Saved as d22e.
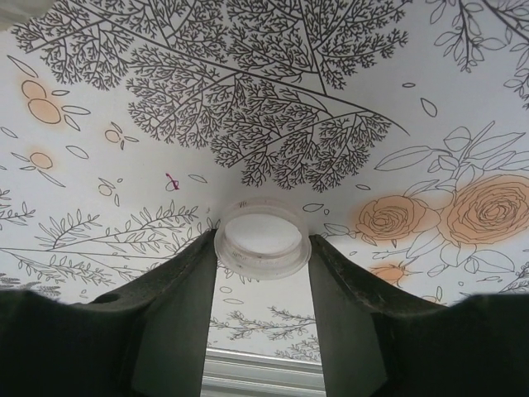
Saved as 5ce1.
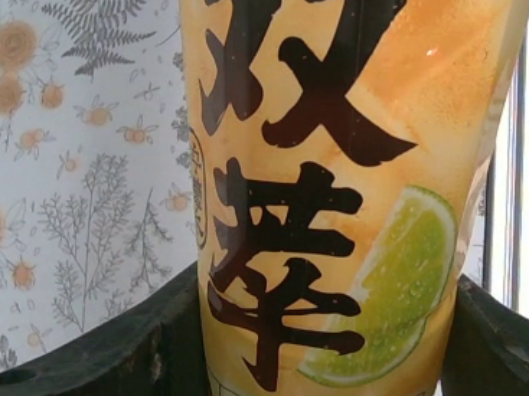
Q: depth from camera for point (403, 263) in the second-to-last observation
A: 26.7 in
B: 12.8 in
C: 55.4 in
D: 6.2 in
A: D: 6.2 in
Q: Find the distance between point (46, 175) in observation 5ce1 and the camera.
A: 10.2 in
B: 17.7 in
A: B: 17.7 in
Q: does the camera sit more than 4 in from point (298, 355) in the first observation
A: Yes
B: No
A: A: Yes
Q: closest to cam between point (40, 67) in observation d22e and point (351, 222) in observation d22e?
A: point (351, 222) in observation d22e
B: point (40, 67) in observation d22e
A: B: point (40, 67) in observation d22e
